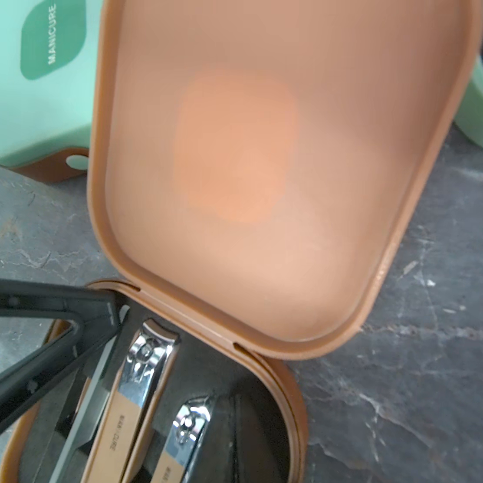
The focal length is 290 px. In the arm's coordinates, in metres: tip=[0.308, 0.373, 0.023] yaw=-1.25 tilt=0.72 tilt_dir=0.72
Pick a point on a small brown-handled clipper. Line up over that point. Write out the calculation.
Small brown-handled clipper: at (140, 378)
Going straight down, the gripper lands at: (252, 404)
Error right in the image: about -0.040 m
Error up in the image: about 0.008 m
Image right, in the arm's axes = (cos(yaw), sin(yaw)) = (cos(-1.25), sin(-1.25)) = (0.315, -0.949)
Image up, in the arm's axes = (-sin(yaw), cos(yaw)) = (0.949, 0.315)
Move = error right * image right + error up * image up = -0.040 * (0.315, -0.949) + 0.008 * (0.949, 0.315) = (-0.005, 0.040) m
Target = tip + move = (0.308, 0.373) + (-0.005, 0.040) = (0.303, 0.413) m
Distance to move = sqrt((-0.005)^2 + 0.040^2) = 0.040 m
Already lined up (within 0.02 m)? 0.040 >= 0.02, so no
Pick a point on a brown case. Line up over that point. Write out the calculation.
Brown case: at (274, 114)
Going straight down, the gripper lands at: (252, 404)
Error right in the image: about 0.016 m
Error up in the image: about 0.087 m
Image right, in the arm's axes = (cos(yaw), sin(yaw)) = (cos(-1.25), sin(-1.25)) = (0.315, -0.949)
Image up, in the arm's axes = (-sin(yaw), cos(yaw)) = (0.949, 0.315)
Move = error right * image right + error up * image up = 0.016 * (0.315, -0.949) + 0.087 * (0.949, 0.315) = (0.088, 0.012) m
Target = tip + move = (0.308, 0.373) + (0.088, 0.012) = (0.396, 0.385) m
Distance to move = sqrt(0.088^2 + 0.012^2) = 0.089 m
Already lined up (within 0.02 m)? 0.089 >= 0.02, so no
